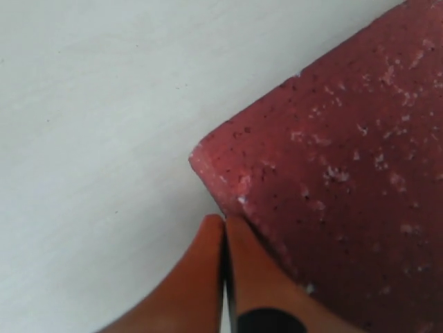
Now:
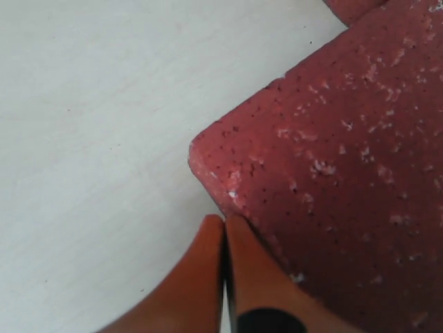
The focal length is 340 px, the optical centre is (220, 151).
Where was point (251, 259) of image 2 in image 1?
on the gripper
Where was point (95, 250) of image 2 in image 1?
[166, 176]
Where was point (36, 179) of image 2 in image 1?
[108, 104]
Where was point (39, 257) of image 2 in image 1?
[113, 178]
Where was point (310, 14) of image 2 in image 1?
out of view
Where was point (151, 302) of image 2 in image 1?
on the gripper
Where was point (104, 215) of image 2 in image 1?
[174, 144]
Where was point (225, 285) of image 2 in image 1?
on the gripper
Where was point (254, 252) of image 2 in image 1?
on the gripper
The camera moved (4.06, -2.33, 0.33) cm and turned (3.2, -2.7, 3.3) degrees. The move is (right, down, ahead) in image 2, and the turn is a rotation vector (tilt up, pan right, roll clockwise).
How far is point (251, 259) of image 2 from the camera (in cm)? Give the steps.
Same point in image 1: it moves with the camera, so can't triangulate
Depth ≈ 8.6 cm
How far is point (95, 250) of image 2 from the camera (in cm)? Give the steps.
Same point in image 1: (166, 176)
Lens distortion: small
With the camera's turn undone = (166, 176) rotated by (-3.2, 2.7, -3.3) degrees = (184, 198)
Shift in x = 184 − 95 = 89 px
Pixels from centre = 184 − 220 = -36 px
Depth = (focal length × move right − pixels from centre × move ahead) ÷ shift = (340 × 4.06 − (-36) × 0.33) ÷ 89 = (1380.4 − (-11.88)) ÷ 89 = 1392.28 ÷ 89 = 15.6 cm
